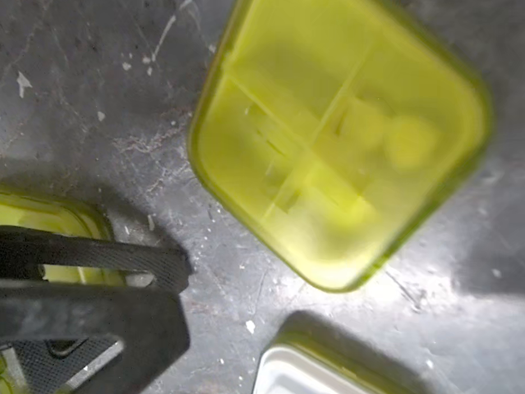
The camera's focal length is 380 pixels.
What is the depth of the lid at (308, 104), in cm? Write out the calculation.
Actual size ≈ 7.1 cm
Edge pixels: (225, 30), (429, 212)
Size in pixels = √((429 - 225)² + (212 - 30)²) = 273 px
Distance from the camera = focal length · actual size / size in pixels = 380 · 7.1 / 273 = 9.9 cm
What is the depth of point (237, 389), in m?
0.195
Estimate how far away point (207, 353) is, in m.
0.193
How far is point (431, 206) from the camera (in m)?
0.098
